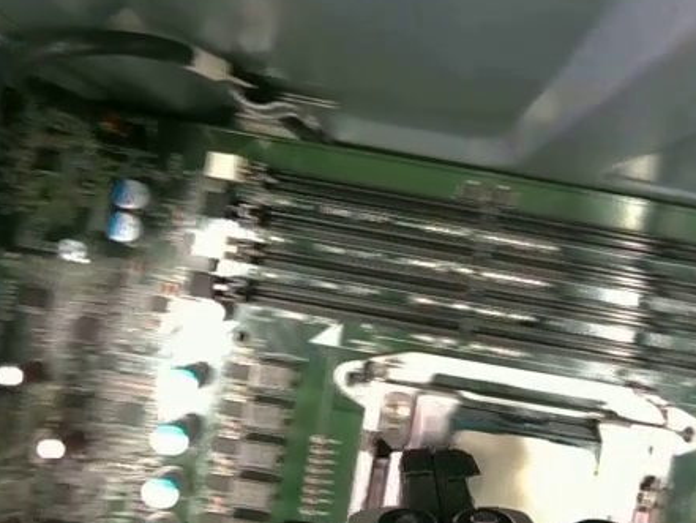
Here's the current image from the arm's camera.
Identify the one closer to the camera: pixel (412,487) or the cpu at (548,470). That's pixel (412,487).
What distance is pixel (30,432) from the camera at (centimeters)? I'd estimate 17.8 cm.
Taking pixel (308,84) as the reference, how far behind it is pixel (352,233) in depth (centimeters)? Close to 3.1 cm.
I'm checking: pixel (504,198) further than 40 cm from the camera? (yes/no) No
Tell me the distance between the cpu at (548,470) and pixel (504,198). Use centimeters. About 7.4 cm apart.
Straight-line distance, pixel (531,331) to pixel (463,223) (centimeters)? It comes to 3.5 cm.
Guess how far pixel (463,223) is from the lens. Use centimeters. Close to 17.2 cm.
Tell me the distance between the camera and pixel (531,331). Use centimeters. I'd estimate 17.1 cm.
